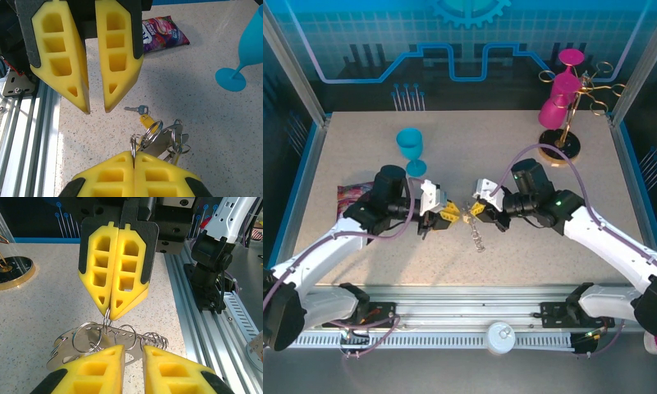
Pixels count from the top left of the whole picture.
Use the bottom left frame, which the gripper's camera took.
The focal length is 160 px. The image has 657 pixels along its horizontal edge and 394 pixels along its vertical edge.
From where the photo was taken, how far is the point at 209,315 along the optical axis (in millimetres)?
391

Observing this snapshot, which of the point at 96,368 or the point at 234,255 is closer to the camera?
the point at 96,368

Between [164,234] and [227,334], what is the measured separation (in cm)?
31.2

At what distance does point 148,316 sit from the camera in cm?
38.8

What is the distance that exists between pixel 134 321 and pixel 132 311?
32mm

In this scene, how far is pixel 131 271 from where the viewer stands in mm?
117

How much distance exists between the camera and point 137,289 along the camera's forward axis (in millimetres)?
107

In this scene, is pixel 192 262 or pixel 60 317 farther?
pixel 192 262

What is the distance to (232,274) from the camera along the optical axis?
51.1 centimetres

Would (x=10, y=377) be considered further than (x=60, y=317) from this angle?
No

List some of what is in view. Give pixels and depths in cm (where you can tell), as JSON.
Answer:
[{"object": "aluminium rail", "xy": [211, 325], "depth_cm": 37.0}, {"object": "plate", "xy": [82, 340]}]

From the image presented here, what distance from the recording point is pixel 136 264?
0.11 metres

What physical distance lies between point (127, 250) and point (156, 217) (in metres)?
0.04

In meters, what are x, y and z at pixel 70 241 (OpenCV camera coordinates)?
(-0.269, -0.236, 0.697)

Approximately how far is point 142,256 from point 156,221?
0.04 metres

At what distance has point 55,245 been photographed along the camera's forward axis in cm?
64.9

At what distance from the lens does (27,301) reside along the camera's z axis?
0.42m

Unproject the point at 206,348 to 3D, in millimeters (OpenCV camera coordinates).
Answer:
(157, 110, 330)
